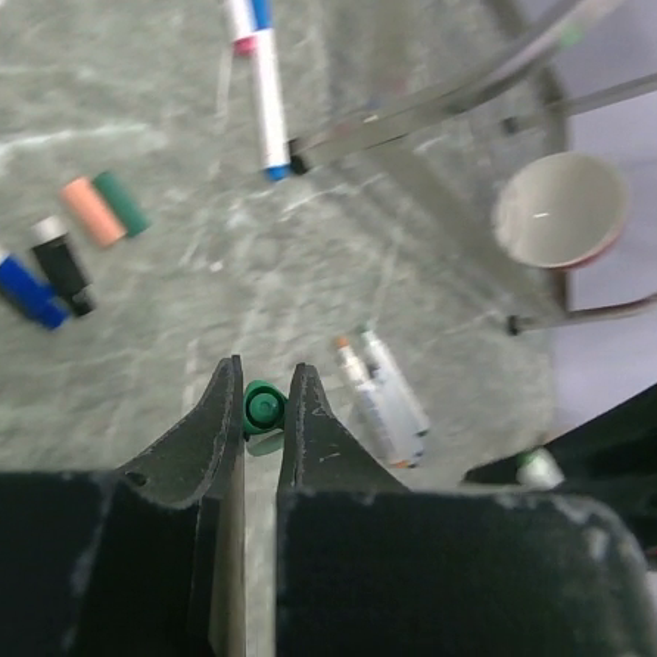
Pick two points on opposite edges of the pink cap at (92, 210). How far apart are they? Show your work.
Actual span ≈ 3.0 cm
Edge pixels: (71, 183), (116, 241)
Span in pixels = √((116 - 71)² + (241 - 183)²) = 73 px
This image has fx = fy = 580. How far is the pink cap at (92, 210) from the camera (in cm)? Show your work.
Depth = focal length × actual span / span in pixels = 580 × 3.0 / 73 = 23.8 cm
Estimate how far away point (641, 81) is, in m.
0.63
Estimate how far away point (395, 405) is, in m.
0.42
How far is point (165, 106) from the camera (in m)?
0.30
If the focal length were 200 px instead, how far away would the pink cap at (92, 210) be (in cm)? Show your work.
Depth = focal length × actual span / span in pixels = 200 × 3.0 / 73 = 8.2 cm
